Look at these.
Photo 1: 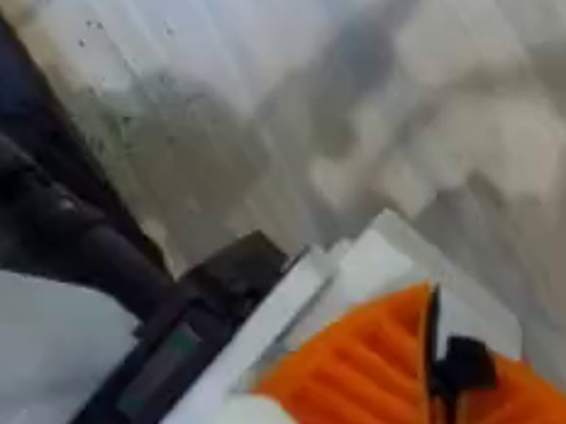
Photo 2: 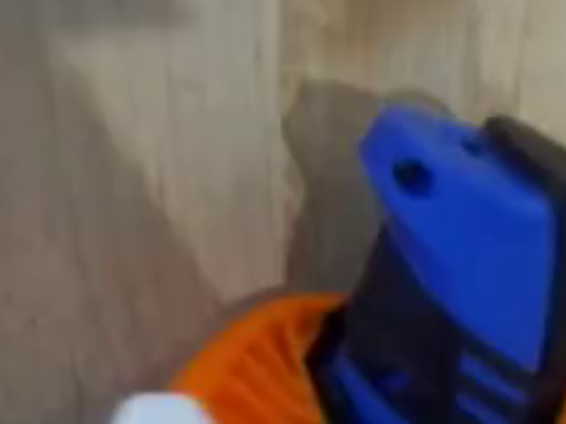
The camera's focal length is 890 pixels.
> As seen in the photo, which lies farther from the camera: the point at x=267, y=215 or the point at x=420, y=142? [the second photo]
The point at x=267, y=215.
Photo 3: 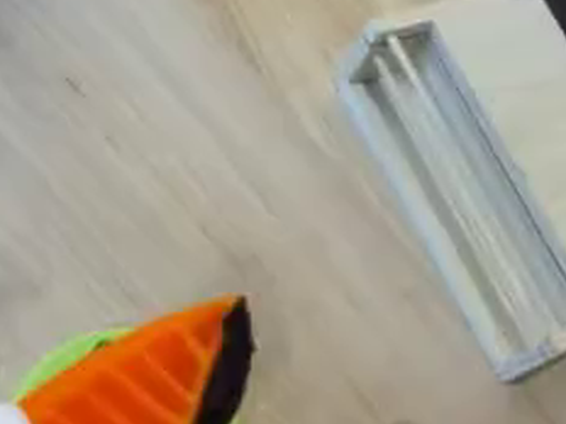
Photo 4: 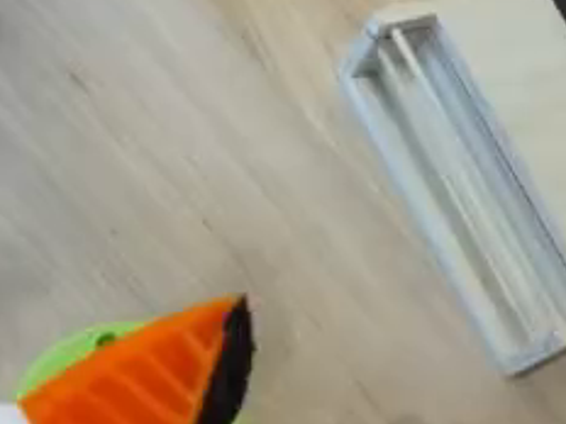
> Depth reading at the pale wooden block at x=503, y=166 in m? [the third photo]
0.434 m.
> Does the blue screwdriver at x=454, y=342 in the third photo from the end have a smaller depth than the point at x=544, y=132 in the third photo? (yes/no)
Yes.
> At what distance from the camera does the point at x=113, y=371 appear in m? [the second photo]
0.186 m.
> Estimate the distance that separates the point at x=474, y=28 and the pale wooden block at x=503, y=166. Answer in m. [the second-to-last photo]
0.076 m.
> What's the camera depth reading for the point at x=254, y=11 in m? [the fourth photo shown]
0.482 m.
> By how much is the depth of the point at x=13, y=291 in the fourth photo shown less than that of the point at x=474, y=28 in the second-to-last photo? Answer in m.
0.069 m.
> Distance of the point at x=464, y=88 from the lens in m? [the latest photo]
0.444 m.
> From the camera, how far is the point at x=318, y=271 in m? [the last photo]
0.429 m.
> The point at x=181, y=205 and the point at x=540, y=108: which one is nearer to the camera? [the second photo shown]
The point at x=181, y=205.
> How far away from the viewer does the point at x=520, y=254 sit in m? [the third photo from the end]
0.158 m.
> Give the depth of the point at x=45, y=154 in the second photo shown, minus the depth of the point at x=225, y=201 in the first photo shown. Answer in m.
-0.262 m.
